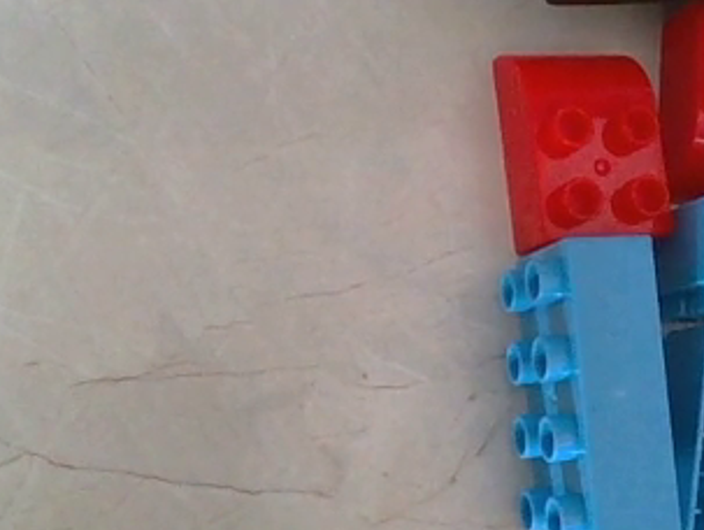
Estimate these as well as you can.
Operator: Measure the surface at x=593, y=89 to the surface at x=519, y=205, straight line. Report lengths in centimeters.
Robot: 3.1 cm.
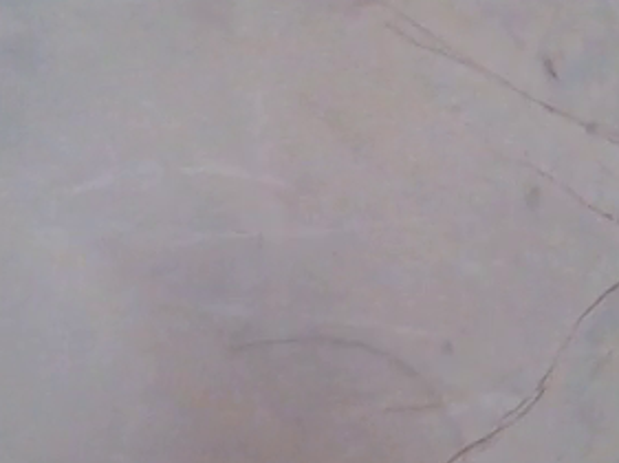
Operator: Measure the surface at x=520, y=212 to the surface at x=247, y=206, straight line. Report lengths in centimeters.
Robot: 3.8 cm.
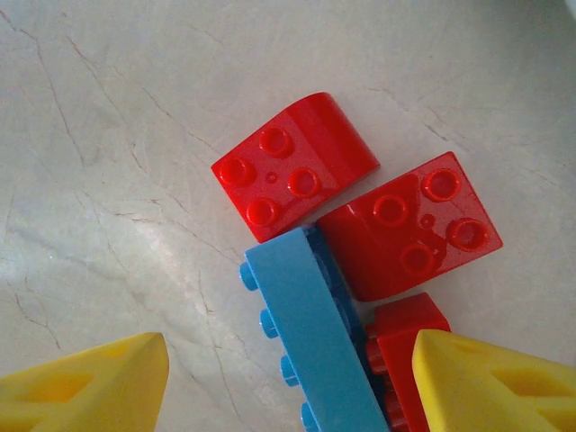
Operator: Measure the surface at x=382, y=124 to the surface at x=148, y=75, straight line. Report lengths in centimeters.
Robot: 9.6 cm.
